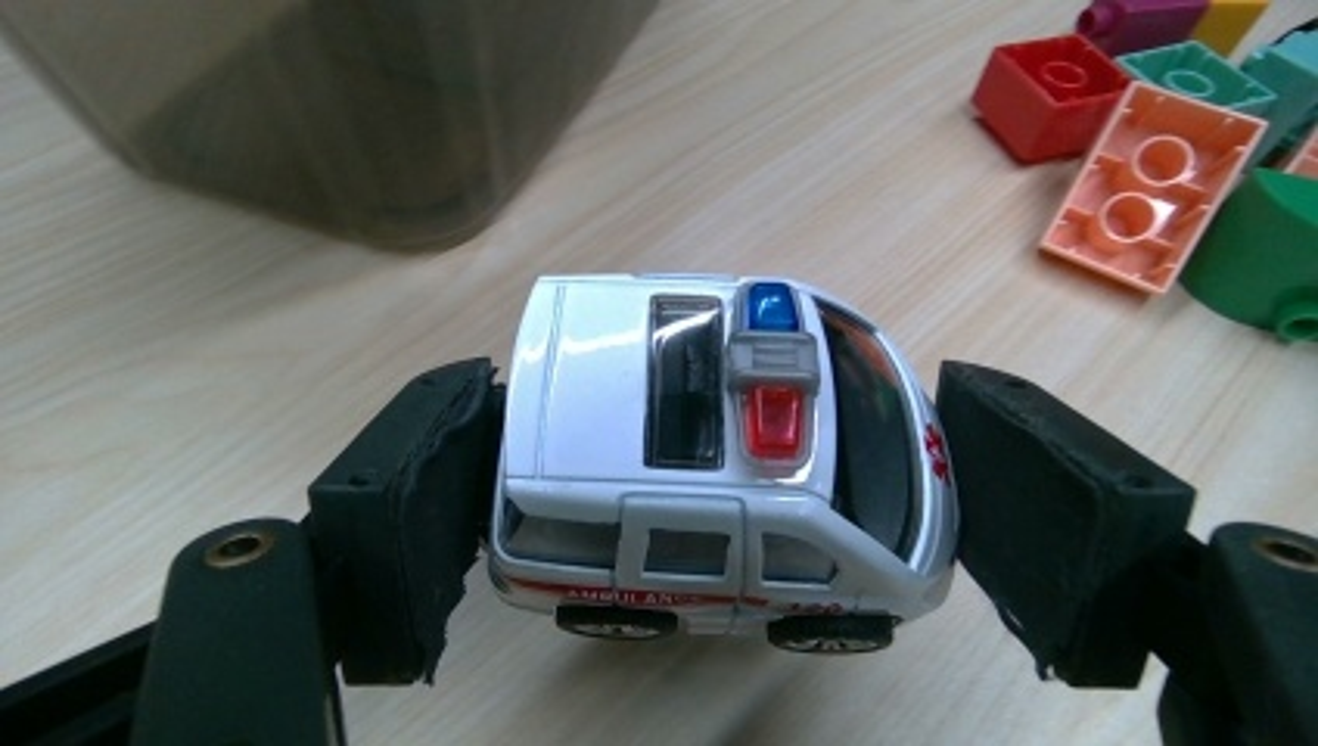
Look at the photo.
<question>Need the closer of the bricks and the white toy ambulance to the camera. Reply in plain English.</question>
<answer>The nearer one is the white toy ambulance.</answer>
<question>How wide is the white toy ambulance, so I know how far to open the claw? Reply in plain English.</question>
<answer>That'd be about 2.1 in.</answer>
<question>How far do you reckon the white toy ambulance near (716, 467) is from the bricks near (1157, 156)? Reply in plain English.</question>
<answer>Just about 6.9 in.</answer>
